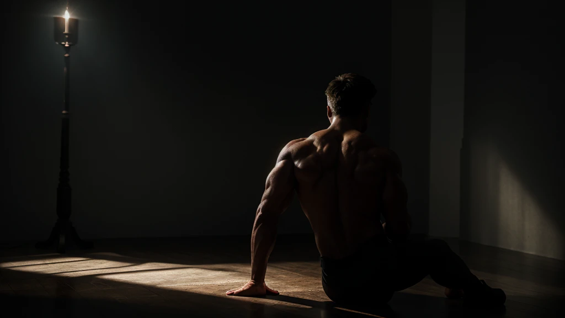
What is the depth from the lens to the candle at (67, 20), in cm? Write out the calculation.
Opposite edges: (67, 7), (67, 33)
Physical span across the line of sight ≈ 22.7 cm
Apparent span = 33 − 7 = 26 px
Focal length ≈ 620 px
Depth = focal length × physical span / apparent span = 620 × 22.7 / 26 = 541.3 cm
